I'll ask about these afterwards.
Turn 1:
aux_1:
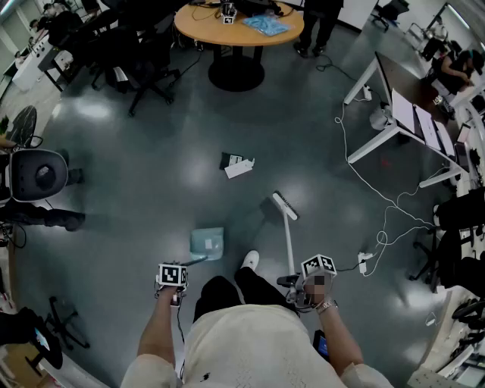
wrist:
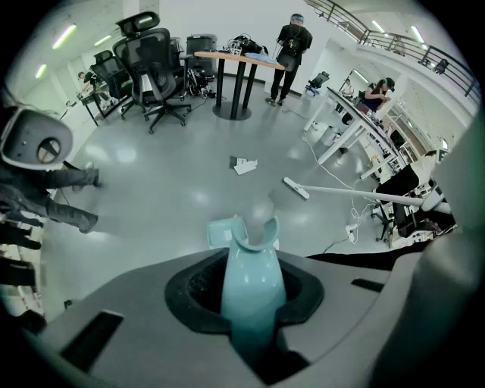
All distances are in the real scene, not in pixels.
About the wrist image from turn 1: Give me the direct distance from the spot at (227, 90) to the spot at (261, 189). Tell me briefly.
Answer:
Close to 241.0 cm.
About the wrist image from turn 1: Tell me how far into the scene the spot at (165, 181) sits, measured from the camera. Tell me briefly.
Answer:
I'd estimate 90.3 cm.
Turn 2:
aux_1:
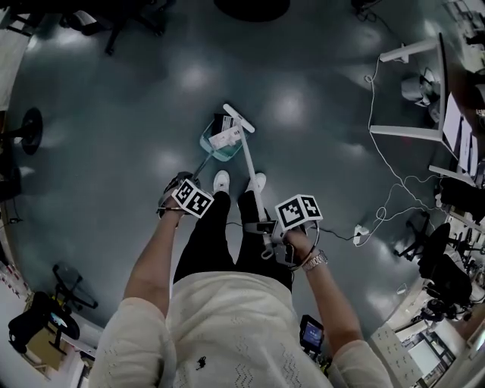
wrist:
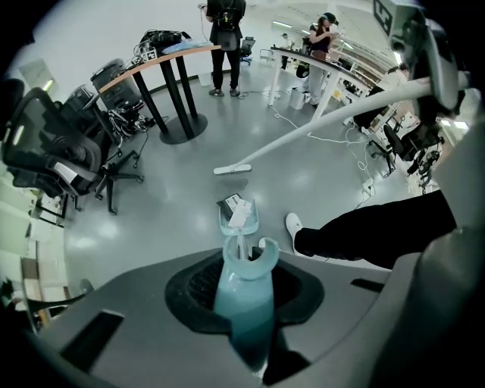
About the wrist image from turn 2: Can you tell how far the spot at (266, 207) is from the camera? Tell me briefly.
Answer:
Estimated at 82.2 cm.
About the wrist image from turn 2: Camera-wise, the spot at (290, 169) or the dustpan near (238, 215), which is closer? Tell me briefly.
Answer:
The dustpan near (238, 215) is in front.
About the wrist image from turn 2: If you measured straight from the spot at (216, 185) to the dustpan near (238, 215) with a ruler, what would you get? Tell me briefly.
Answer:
Close to 30.4 cm.
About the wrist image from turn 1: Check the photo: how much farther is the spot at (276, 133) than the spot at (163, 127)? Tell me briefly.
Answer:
My estimate is 31.7 cm.
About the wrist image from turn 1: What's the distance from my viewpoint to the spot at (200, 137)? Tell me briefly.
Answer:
Looks like 119.2 cm.
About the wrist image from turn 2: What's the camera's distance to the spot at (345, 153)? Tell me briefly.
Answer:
The depth is 115.1 cm.
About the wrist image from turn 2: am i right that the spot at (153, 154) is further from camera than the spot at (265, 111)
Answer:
nope
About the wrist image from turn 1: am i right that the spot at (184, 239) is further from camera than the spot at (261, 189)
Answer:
nope
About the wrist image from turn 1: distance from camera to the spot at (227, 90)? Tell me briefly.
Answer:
195.1 cm.
